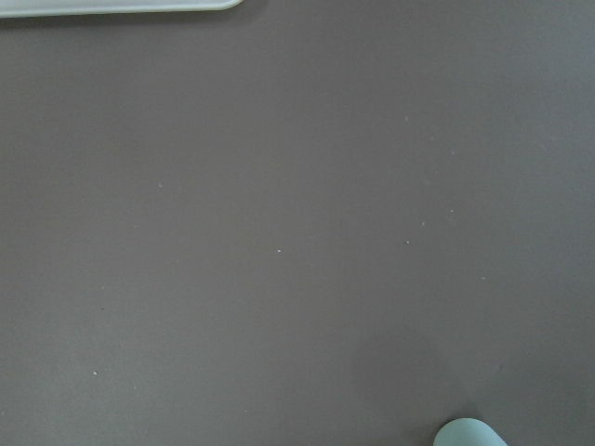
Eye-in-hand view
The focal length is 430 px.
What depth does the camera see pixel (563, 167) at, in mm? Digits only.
348

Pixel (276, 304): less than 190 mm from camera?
nope

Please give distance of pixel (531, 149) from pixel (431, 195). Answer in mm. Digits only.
86

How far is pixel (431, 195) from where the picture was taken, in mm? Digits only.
357

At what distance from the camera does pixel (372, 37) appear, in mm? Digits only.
342

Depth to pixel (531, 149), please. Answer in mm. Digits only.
348

